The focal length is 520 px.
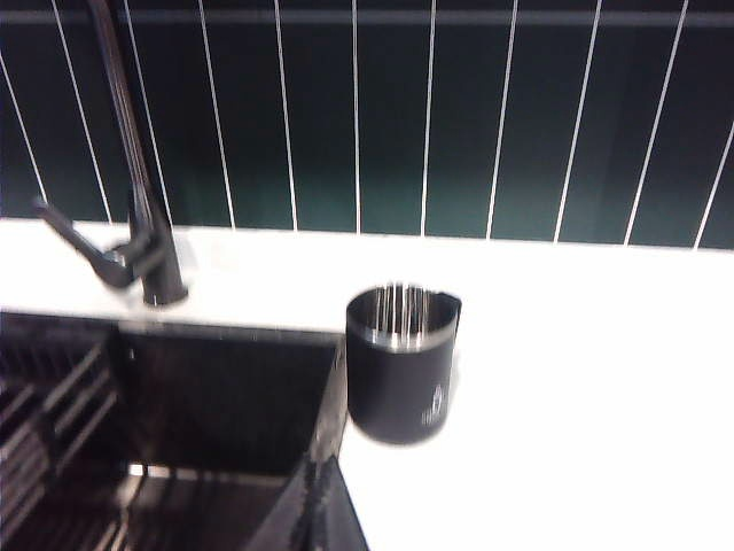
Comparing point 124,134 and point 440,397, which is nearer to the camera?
point 440,397

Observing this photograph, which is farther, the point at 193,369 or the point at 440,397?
the point at 193,369

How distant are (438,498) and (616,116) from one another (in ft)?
1.332

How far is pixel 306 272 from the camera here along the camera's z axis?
0.644 m

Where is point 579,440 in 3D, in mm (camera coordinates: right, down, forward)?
(165, 133, 419)

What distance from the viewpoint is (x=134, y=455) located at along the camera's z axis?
0.624 metres

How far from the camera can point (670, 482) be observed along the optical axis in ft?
1.256

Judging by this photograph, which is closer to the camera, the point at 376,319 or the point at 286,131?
the point at 376,319

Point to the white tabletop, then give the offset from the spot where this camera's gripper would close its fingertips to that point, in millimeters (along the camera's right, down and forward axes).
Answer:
(574,367), offset (199, 52, 401)

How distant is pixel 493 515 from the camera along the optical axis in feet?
1.181

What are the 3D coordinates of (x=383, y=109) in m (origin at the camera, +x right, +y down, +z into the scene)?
(0.010, -0.172, 0.548)

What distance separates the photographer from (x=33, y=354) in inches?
21.26

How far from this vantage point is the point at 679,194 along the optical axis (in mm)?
560

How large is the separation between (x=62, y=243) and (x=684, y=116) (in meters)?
0.719

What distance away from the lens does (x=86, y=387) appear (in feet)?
1.704

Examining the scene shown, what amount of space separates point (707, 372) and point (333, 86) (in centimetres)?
45.8

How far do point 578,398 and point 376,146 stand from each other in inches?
12.73

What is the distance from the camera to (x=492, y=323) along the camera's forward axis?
0.560 meters
